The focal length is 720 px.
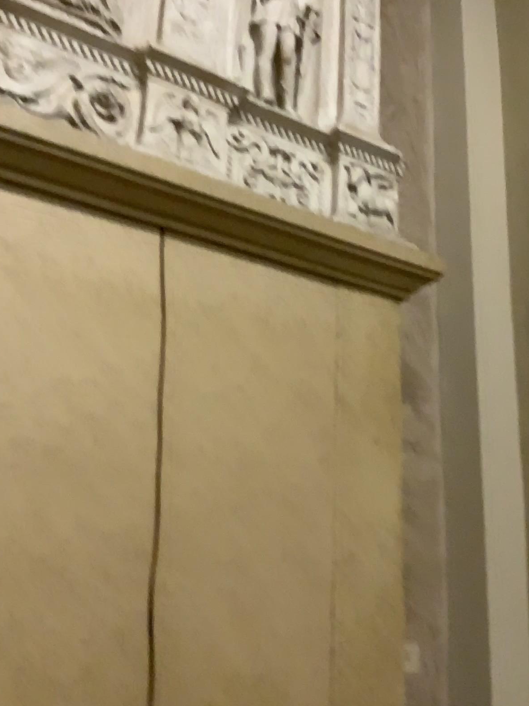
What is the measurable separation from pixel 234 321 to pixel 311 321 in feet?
0.74

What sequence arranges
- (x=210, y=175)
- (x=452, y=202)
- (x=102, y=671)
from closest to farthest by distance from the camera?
(x=102, y=671), (x=210, y=175), (x=452, y=202)

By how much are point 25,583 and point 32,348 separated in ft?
1.43

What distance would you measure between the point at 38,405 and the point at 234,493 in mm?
466

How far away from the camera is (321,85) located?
6.95 ft

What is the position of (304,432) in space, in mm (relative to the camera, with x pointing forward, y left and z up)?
(1730, -96, -188)

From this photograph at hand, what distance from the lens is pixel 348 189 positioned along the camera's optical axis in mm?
1985

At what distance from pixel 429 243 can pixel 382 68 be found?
66 centimetres

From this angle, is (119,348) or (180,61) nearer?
(119,348)

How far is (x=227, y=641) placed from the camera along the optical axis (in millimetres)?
1514

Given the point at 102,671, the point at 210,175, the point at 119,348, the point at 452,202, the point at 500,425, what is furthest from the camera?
the point at 452,202

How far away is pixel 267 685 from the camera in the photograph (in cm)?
155

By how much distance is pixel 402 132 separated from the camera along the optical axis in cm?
253

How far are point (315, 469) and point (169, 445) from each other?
1.26ft

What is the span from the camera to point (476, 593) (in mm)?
2094

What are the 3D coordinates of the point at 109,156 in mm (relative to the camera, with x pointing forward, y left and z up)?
(1490, 323, 410)

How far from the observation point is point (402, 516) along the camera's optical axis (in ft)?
7.15

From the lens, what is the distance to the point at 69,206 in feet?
4.93

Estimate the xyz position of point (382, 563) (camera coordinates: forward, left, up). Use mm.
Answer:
(1766, -284, -506)

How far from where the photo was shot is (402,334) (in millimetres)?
2345

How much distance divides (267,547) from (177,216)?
2.50 feet

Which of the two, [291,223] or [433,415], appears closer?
[291,223]

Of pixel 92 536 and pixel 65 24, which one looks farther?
pixel 65 24
